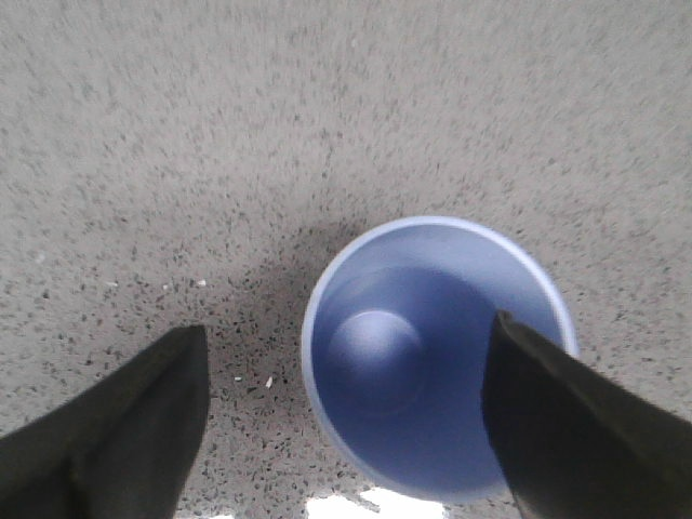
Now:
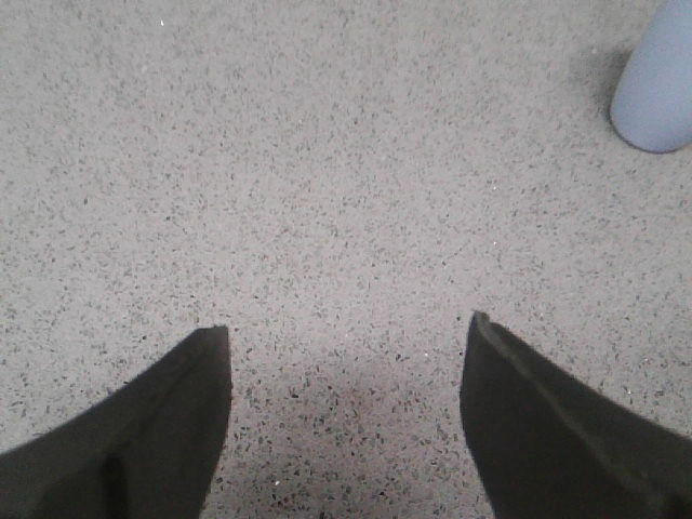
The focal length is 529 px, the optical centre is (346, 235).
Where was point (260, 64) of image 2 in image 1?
[211, 233]
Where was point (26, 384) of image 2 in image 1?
out of view
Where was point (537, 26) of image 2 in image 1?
[591, 142]
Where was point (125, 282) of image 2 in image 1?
out of view
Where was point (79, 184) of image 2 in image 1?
out of view
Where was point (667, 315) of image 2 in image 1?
out of view
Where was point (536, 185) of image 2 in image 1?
hidden
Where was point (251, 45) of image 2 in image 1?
[197, 200]
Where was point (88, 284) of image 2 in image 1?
out of view
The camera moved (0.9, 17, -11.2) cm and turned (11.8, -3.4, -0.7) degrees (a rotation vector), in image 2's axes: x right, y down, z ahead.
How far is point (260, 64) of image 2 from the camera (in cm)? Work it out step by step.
In image 1: (211, 233)
Lens distortion: small
Corrected for the turn = (211, 233) rotated by (-11.8, 3.4, 0.7) degrees = (241, 341)
Parallax in y = 341 - 64 = 277 px
Pixels from centre = 341 - 235 = 106 px
Depth = (focal length * move down - pixels from centre * move ahead) / parallax = (529 * 17 - 106 * (-11.2)) / 277 = (8993 - (-1187.2)) / 277 = 10180.2 / 277 = 36.8 cm
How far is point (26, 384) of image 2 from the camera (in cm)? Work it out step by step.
In image 1: out of view, so can't triangulate
Depth by eye ~ 25.9 cm
